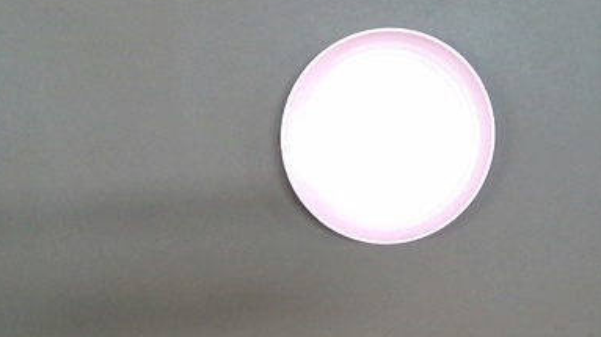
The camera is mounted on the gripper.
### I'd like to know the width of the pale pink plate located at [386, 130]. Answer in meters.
roughly 0.196 m

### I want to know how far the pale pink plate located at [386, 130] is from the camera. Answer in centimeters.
Roughly 56.8 cm.

